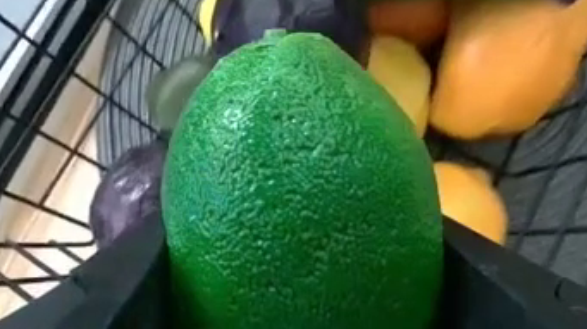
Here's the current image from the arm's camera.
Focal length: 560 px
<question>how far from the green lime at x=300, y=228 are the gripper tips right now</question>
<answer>I'd put it at 3.2 centimeters.</answer>
